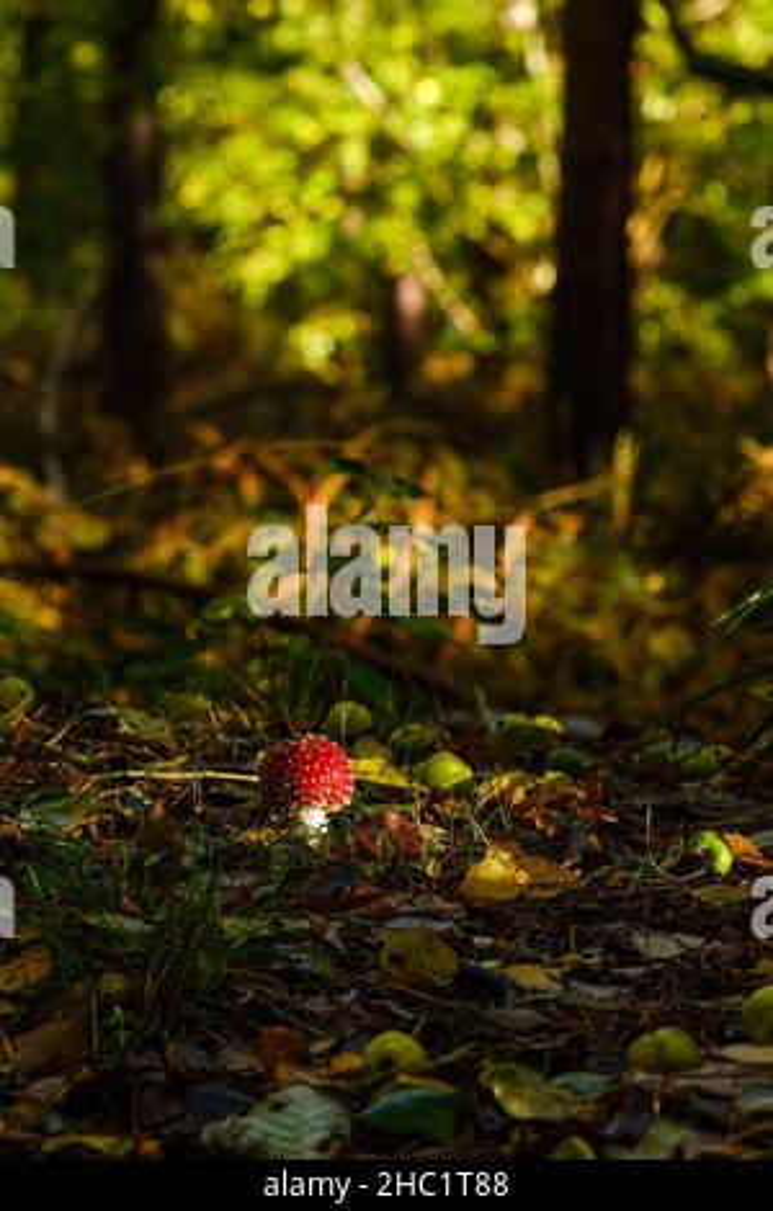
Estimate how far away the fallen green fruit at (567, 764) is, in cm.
399.6
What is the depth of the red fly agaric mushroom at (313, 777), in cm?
344.7
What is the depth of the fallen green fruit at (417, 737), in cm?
401.2
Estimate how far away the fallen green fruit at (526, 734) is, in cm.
419.1
